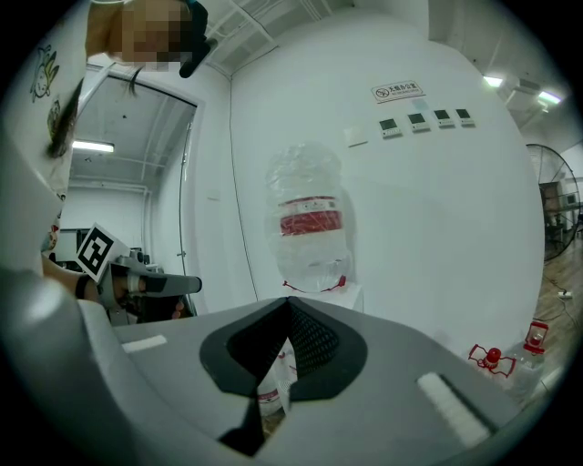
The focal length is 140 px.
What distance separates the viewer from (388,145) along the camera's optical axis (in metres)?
0.440

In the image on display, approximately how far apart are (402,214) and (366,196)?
0.505ft

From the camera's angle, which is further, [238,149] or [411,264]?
[238,149]

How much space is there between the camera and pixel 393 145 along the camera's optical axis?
1.414 ft

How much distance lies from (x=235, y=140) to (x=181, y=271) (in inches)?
71.67

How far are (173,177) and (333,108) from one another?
273.2 centimetres

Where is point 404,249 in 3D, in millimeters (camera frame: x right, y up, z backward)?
(424, -74, -430)

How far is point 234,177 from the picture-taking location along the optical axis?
2.973ft

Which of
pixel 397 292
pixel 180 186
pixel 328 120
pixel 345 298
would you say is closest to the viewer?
pixel 345 298

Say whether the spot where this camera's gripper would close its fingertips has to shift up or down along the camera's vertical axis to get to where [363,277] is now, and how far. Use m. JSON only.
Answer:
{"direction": "down", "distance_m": 0.139}

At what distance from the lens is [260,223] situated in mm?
773

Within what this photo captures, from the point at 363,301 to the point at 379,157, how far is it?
1.959ft

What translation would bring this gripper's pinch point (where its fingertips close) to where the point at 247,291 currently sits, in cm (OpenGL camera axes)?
(-27.9, -35.4, -73.6)

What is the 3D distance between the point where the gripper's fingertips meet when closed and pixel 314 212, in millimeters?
288

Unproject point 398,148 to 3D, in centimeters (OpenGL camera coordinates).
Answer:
(43.1, 32.6, -42.1)

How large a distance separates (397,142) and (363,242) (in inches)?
17.29

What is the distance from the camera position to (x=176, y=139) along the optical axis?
2141 mm

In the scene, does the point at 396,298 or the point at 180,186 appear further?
the point at 180,186

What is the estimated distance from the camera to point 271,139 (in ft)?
2.434

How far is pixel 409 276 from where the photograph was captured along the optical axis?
16.30 inches

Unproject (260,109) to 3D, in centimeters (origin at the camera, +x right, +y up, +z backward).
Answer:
(-22.4, 87.9, -80.4)

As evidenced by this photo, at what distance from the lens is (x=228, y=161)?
95.6 centimetres

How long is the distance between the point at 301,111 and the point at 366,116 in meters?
0.359

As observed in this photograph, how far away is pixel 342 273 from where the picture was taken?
414mm

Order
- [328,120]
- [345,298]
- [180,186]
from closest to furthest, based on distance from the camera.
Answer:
[345,298] < [328,120] < [180,186]

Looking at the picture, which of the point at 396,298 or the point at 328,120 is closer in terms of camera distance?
the point at 396,298

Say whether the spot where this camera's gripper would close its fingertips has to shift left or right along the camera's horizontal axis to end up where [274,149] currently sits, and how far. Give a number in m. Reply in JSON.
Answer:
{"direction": "left", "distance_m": 0.086}
